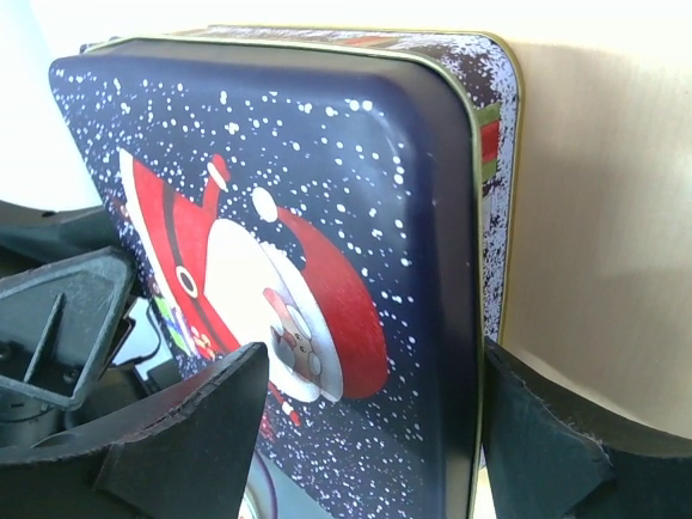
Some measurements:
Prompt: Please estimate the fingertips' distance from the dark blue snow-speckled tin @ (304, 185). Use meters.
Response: 0.065

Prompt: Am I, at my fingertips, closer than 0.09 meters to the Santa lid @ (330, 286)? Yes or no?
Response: yes

